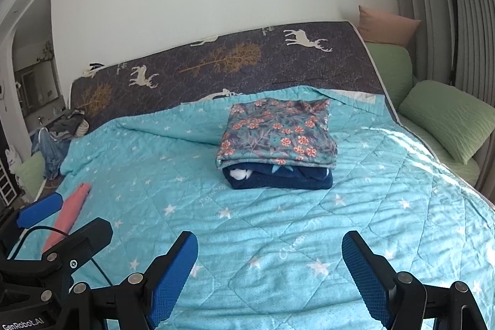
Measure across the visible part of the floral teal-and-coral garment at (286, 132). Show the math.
Physical size ≈ 19.1 cm
Endpoints: (224, 133), (328, 132)
Apparent size = √((328 - 224)² + (133 - 132)²) = 104 px
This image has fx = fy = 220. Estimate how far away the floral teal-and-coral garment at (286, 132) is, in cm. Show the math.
Depth = focal length · physical size / apparent size = 220 · 19.1 / 104 = 40.4 cm
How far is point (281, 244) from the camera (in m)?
0.29
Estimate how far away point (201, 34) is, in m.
1.08
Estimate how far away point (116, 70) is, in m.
1.00
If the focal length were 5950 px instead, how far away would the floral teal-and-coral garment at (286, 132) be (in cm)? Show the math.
Depth = focal length · physical size / apparent size = 5950 · 19.1 / 104 = 1092.7 cm
